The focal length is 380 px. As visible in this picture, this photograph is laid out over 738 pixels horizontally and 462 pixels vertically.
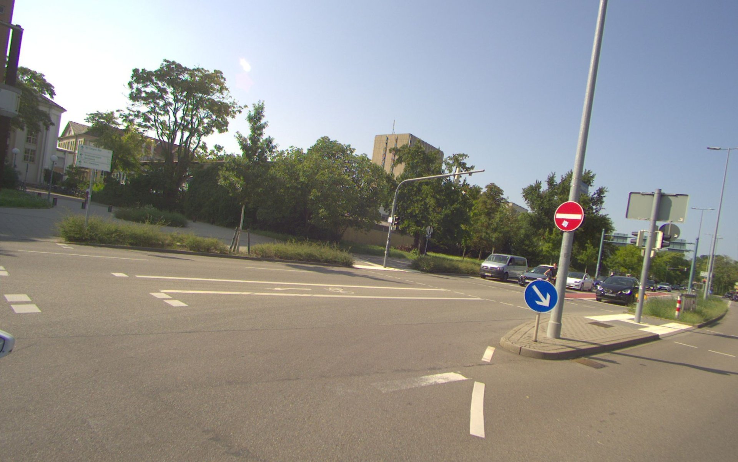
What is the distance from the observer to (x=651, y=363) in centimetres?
716

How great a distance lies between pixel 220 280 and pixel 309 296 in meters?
2.54

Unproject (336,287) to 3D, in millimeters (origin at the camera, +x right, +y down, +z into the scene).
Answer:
(-1067, 1380, 11887)

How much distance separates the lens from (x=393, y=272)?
2180 centimetres

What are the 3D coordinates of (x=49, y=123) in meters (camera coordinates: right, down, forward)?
(-54.22, -19.17, 63.99)

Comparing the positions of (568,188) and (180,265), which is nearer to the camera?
(180,265)

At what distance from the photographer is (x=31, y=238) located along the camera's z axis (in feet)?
41.6

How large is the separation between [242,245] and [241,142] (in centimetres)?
644

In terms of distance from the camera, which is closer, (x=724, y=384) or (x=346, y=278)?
(x=724, y=384)

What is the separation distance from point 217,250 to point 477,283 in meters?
14.0

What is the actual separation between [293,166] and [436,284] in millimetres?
14964

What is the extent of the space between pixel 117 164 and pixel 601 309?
175 ft

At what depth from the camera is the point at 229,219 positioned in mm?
33597

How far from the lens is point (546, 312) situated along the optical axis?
7001 millimetres

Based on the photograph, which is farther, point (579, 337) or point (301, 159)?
point (301, 159)

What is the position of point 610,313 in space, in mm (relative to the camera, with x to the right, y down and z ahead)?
(9640, 2794, 15221)

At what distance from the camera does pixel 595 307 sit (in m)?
17.3

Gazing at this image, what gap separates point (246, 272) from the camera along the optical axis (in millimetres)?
12236

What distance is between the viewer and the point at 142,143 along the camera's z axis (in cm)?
4327

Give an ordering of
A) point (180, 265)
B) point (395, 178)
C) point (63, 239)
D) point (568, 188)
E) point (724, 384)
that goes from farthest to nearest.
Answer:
point (568, 188)
point (395, 178)
point (63, 239)
point (180, 265)
point (724, 384)

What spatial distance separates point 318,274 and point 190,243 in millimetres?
5694

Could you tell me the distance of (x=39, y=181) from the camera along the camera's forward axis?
73090 millimetres

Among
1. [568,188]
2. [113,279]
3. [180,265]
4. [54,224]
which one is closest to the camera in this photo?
[113,279]
